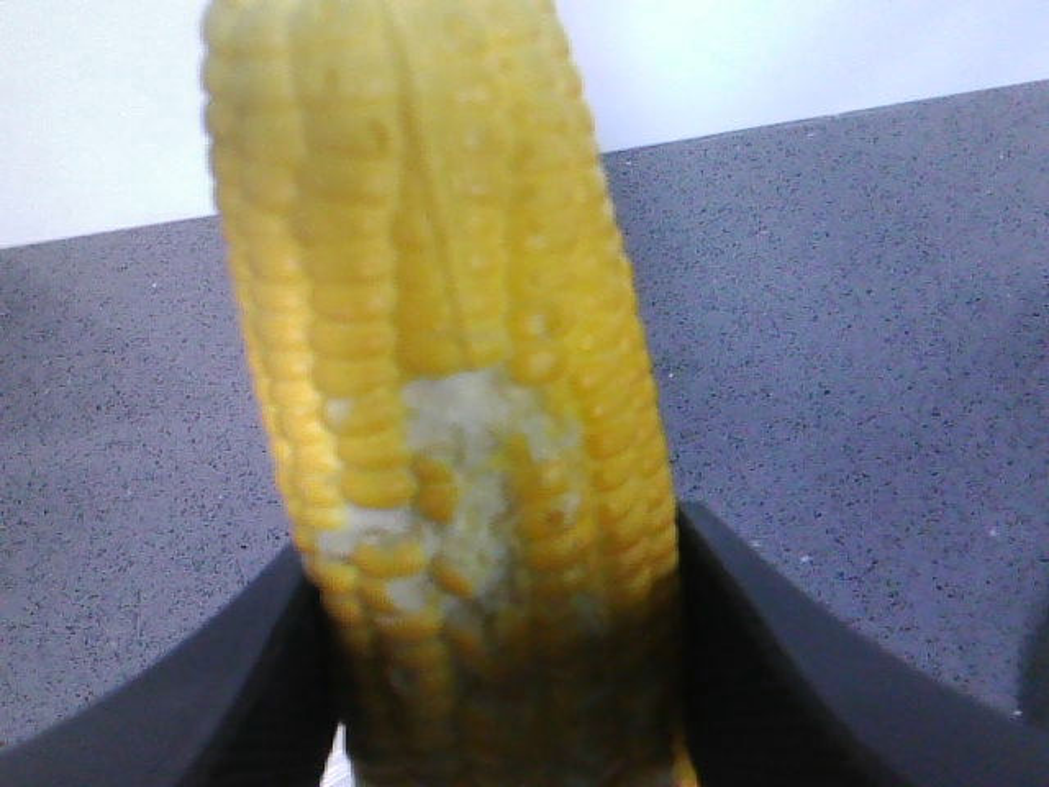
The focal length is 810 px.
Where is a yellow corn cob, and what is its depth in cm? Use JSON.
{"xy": [431, 269], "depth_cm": 8.2}
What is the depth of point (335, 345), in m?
0.085
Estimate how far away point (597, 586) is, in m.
0.093
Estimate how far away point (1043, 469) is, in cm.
39.8
